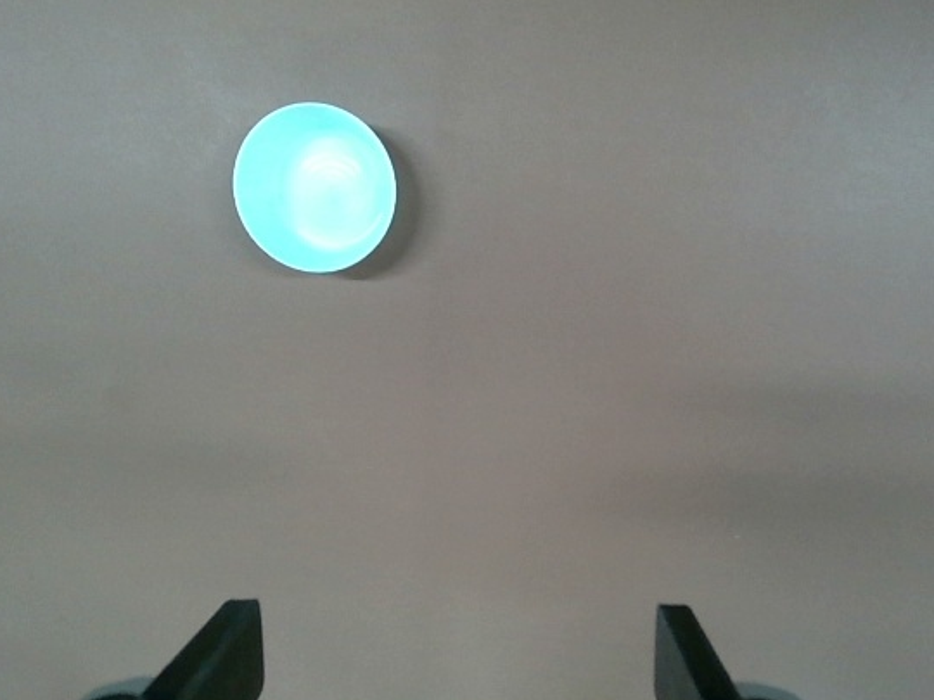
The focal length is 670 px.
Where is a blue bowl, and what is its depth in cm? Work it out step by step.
Location: (315, 184)
Opposite edges: (314, 104), (314, 272)
Span in pixels = 272 - 104 = 168 px
Actual span ≈ 12.0 cm
Distance from the camera = focal length × actual span / span in pixels = 670 × 12.0 / 168 = 47.9 cm
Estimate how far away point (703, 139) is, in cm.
50.3
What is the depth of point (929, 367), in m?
0.533
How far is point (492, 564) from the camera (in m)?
0.586
